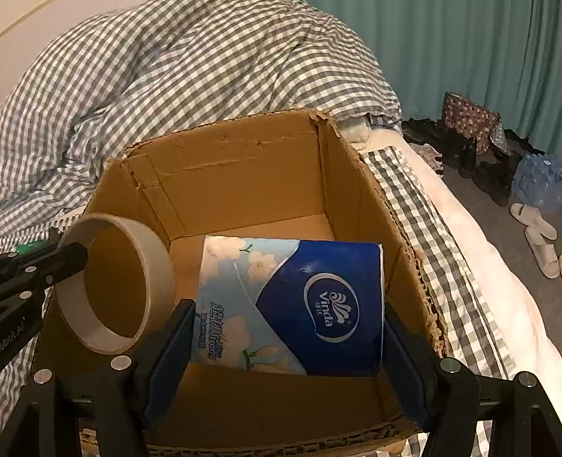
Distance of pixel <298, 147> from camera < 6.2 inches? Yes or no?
No
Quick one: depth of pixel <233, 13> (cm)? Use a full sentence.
From the viewpoint of this photo, pixel <233, 13> is 38.4 centimeters away.
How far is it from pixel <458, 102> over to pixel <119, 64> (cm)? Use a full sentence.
As the crow flies, pixel <458, 102> to pixel <119, 64> is 171.8 centimeters.
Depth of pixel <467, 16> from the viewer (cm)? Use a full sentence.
From the viewpoint of this photo, pixel <467, 16> is 103.3 centimeters away.
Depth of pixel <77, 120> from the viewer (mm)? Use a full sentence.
The distance from the camera to pixel <77, 120> is 377 millimeters.
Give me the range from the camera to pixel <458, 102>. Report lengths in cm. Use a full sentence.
Pixel <458, 102> appears at a camera distance of 138.1 centimeters.
